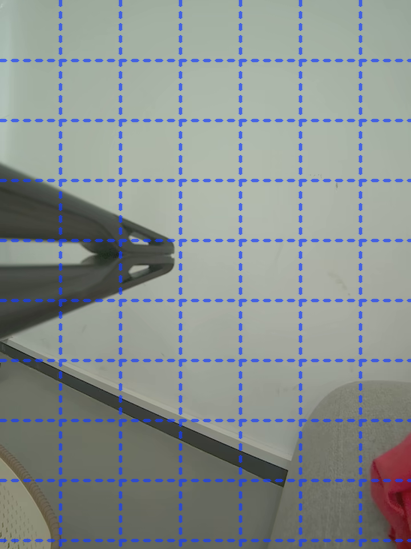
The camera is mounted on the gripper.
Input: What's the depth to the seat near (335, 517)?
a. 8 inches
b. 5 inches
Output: a. 8 inches
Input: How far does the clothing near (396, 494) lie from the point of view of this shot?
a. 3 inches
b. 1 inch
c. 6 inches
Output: c. 6 inches
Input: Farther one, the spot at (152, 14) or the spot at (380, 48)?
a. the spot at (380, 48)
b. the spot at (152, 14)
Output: b. the spot at (152, 14)
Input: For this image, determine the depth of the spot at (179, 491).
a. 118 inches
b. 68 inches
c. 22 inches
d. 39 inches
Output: c. 22 inches
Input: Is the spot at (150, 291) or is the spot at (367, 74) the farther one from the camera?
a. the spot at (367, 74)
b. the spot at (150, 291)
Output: b. the spot at (150, 291)
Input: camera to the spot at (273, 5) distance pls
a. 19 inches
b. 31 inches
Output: a. 19 inches
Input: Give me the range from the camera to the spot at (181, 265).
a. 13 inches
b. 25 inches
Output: b. 25 inches
